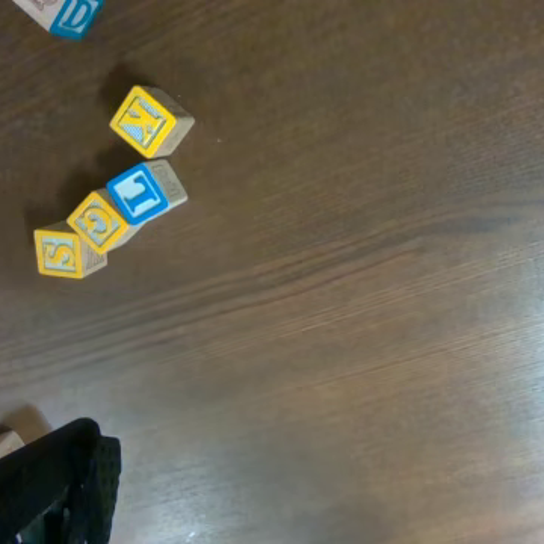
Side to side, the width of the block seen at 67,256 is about 1.4 inches.
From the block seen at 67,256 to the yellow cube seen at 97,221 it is 1.3 inches.
